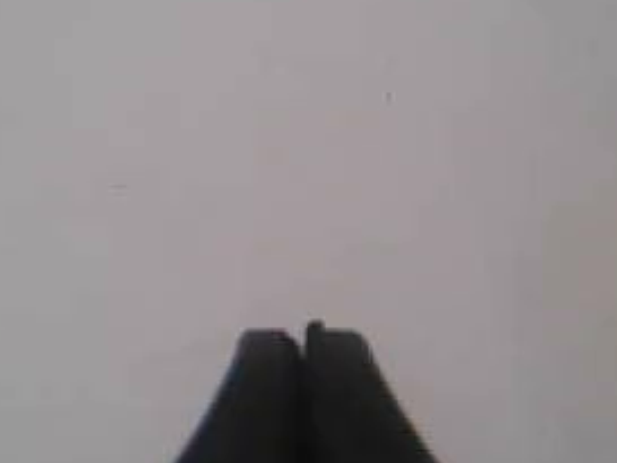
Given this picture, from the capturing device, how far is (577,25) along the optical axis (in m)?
0.37

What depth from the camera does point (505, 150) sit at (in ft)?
1.10

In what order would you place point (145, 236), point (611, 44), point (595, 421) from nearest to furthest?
1. point (595, 421)
2. point (145, 236)
3. point (611, 44)

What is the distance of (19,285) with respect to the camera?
315 millimetres

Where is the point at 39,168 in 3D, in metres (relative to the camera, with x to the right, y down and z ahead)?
(-0.085, -0.020, 0.348)

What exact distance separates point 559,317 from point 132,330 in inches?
4.40

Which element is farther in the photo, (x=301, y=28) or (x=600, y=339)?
(x=301, y=28)

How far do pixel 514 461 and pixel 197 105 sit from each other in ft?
0.52

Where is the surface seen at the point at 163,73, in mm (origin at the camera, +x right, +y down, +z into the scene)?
(-49, -54, 375)

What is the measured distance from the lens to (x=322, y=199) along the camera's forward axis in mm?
327

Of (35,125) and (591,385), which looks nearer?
(591,385)

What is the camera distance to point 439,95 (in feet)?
1.16

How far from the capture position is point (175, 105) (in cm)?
36.2

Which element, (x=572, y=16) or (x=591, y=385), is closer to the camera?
(x=591, y=385)

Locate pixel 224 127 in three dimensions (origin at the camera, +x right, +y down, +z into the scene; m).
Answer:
(-0.027, -0.033, 0.352)

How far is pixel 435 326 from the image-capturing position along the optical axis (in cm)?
29.2

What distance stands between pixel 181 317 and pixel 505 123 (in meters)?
0.12

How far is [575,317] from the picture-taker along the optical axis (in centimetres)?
29.0

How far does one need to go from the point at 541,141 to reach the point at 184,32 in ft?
0.44

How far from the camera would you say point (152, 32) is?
390mm

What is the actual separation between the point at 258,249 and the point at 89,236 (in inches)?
2.01

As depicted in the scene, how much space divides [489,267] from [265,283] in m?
0.06

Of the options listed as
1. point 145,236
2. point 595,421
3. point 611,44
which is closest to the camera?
point 595,421
